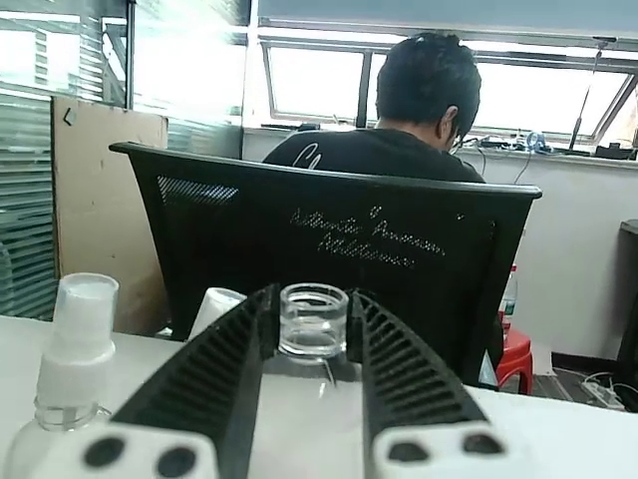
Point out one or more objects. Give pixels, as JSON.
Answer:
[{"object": "upright open-mouthed bottle", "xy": [314, 321]}]

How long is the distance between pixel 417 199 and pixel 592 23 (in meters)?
1.91

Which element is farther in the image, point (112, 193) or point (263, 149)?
point (263, 149)

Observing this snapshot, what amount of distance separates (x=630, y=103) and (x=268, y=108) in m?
1.61

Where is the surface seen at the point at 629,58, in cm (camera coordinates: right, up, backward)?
(133.1, 74.3, -189.7)

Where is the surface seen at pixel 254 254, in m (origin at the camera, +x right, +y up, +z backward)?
(-0.071, -0.024, -0.544)

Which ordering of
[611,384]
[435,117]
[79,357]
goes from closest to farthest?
[79,357], [435,117], [611,384]

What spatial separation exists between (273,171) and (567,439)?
1.134 feet

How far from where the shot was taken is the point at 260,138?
7.114 feet

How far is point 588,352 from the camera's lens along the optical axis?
6.470ft

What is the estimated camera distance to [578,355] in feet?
6.49

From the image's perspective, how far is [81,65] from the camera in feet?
3.77

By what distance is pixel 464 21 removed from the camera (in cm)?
192.9

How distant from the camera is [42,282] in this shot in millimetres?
1077

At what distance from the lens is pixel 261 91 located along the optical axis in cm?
221.7

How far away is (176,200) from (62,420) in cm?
39.4

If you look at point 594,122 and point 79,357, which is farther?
point 594,122

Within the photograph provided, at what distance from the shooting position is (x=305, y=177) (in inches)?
18.18
